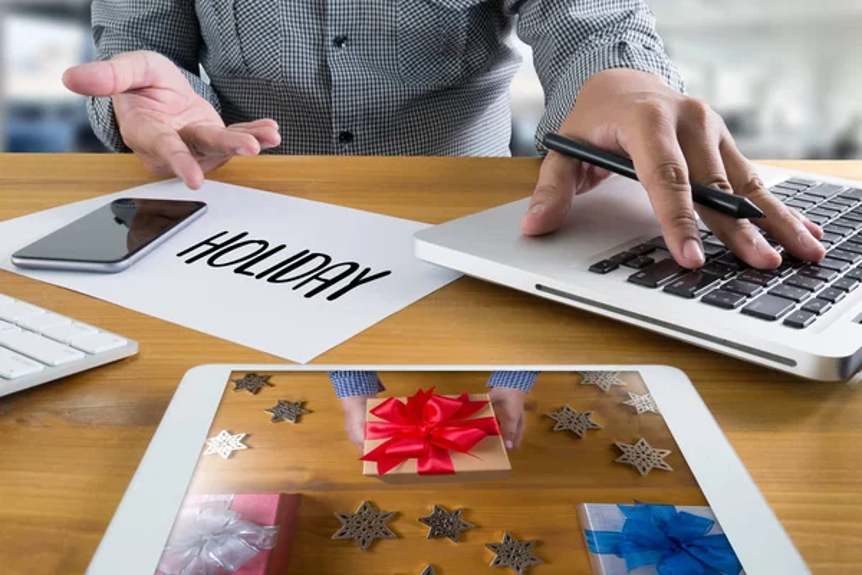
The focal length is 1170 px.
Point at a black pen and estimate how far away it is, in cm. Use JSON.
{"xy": [628, 171], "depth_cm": 70.2}
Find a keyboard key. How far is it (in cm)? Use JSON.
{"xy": [658, 273], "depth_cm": 61.0}
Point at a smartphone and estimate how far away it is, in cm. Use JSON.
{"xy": [111, 236], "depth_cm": 69.5}
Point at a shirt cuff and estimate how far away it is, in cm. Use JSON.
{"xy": [599, 65], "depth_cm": 87.3}
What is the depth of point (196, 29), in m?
1.14
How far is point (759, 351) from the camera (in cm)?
55.3
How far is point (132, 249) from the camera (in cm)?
67.6
